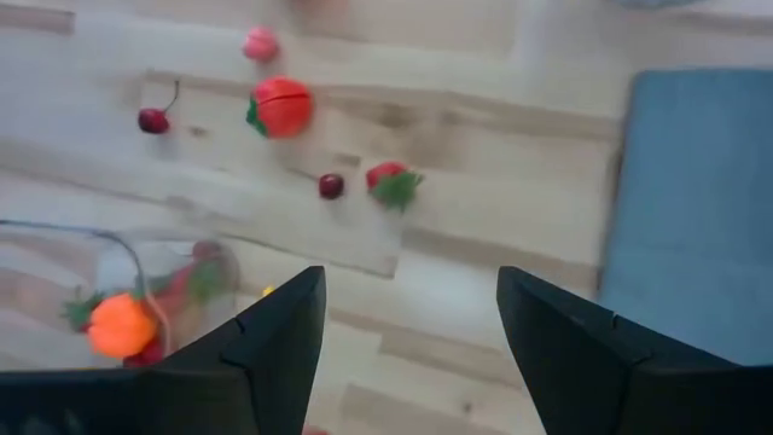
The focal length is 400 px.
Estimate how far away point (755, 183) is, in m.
0.234
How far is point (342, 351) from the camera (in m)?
0.311
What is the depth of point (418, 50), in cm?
29.9
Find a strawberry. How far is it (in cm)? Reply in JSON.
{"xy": [393, 181], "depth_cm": 27.2}
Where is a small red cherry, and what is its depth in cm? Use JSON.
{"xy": [331, 180], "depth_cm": 29.8}
